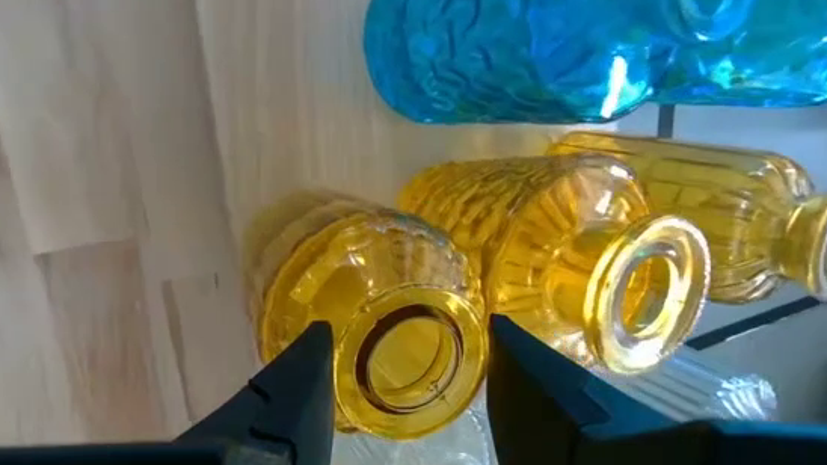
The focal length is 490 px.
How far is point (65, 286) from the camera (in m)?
0.200
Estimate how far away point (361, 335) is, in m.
0.104
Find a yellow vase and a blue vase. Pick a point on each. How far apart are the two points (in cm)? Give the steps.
Yellow vase: at (592, 264), depth ≈ 13.1 cm
Blue vase: at (548, 55), depth ≈ 12.2 cm
Offset in the image plane ≈ 5.5 cm
Depth offset = 13.1 - 12.2 = 0.9 cm
Straight-line distance = √(offset in the image plane² + depth offset²) = √(5.5² + 0.9²) = 5.6 cm
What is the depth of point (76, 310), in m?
0.204
